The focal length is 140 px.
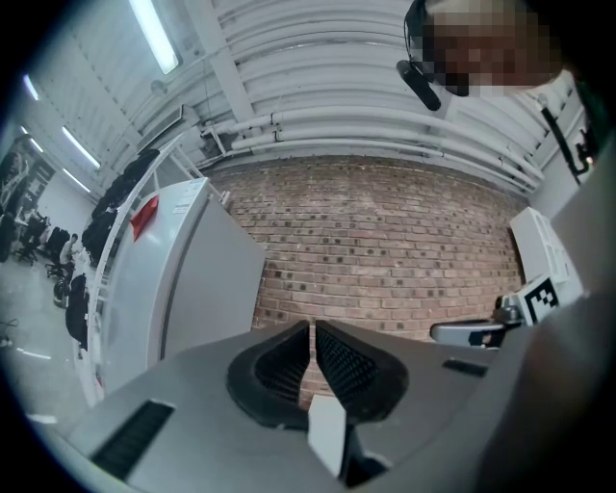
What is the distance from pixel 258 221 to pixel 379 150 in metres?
1.340

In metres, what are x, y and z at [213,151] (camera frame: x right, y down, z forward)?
(-1.139, -1.130, 1.347)

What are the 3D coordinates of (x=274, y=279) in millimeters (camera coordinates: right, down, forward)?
(-210, 200, 853)

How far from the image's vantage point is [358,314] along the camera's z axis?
710 mm

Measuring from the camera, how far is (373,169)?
1.117 m

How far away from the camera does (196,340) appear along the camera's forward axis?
34.7cm

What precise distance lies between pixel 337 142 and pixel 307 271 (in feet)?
3.590

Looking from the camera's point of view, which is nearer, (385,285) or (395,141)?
(385,285)

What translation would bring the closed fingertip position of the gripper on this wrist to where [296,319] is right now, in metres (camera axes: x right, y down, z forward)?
(-0.077, 0.345, 0.636)

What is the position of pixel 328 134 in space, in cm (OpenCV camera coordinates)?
(16.1, -94.2, 102.6)

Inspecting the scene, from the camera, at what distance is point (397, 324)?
25.79 inches

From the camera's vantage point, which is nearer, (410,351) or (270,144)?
(410,351)

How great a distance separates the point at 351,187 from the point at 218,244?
3.261 ft

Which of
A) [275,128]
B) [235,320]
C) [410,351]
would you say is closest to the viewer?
[410,351]

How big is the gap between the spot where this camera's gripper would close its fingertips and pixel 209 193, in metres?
0.496

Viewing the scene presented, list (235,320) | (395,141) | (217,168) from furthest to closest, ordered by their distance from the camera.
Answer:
(217,168) > (395,141) > (235,320)

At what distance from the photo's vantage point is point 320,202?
3.406 feet

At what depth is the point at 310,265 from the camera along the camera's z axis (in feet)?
2.819

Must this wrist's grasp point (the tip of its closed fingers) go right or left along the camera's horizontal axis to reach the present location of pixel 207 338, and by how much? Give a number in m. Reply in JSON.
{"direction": "left", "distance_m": 0.362}

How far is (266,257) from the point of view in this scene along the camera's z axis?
0.925 m

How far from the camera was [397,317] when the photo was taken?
66.8 centimetres

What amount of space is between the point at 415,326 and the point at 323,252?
2.235 ft

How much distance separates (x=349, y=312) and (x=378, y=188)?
0.926 m

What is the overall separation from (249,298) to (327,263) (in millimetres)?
472

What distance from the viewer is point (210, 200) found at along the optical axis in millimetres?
412

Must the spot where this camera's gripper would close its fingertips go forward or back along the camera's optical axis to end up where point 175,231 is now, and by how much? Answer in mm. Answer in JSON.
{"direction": "forward", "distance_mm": 194}

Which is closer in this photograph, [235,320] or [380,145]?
[235,320]
